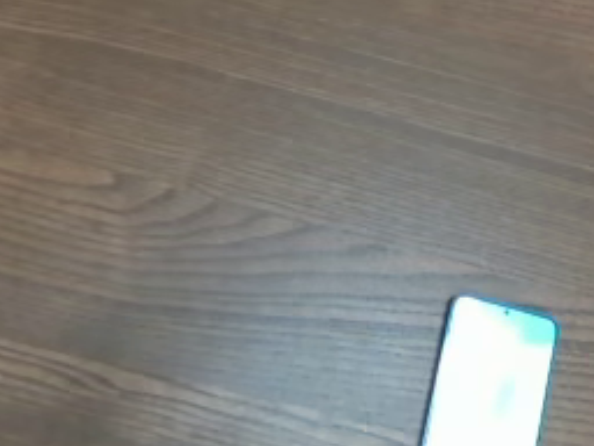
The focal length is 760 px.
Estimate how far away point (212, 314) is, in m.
0.488
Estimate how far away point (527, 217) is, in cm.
53.0
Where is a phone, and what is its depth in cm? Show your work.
Location: (502, 337)
Edge pixels: (429, 413), (540, 436)
Apparent size = sqrt((540 - 429)^2 + (436 - 413)^2) = 113 px
Physical size ≈ 7.5 cm
Depth = focal length * physical size / apparent size = 760 * 7.5 / 113 = 50.4 cm
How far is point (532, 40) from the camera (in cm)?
55.8
